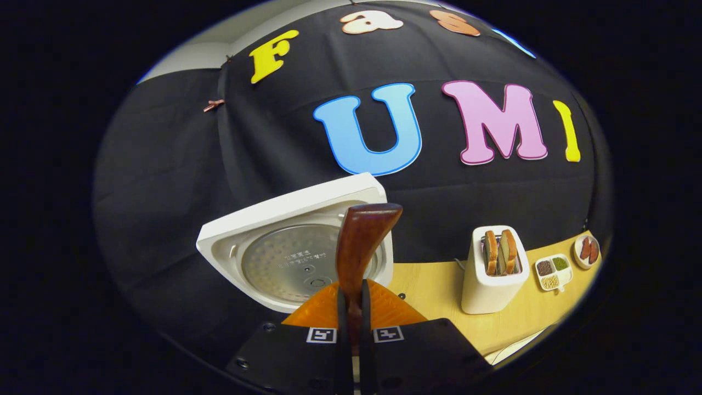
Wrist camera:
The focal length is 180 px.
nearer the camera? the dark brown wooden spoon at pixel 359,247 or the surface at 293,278 the dark brown wooden spoon at pixel 359,247
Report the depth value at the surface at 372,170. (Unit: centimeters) Looks like 55.6 centimeters.
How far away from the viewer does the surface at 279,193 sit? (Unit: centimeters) 59.3 centimeters, roughly.
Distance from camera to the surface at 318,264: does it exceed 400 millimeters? no
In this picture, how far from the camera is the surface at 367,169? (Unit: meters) The camera is 0.559 meters from the surface at 367,169.
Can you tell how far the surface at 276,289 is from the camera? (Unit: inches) Somewhere near 8.2 inches.
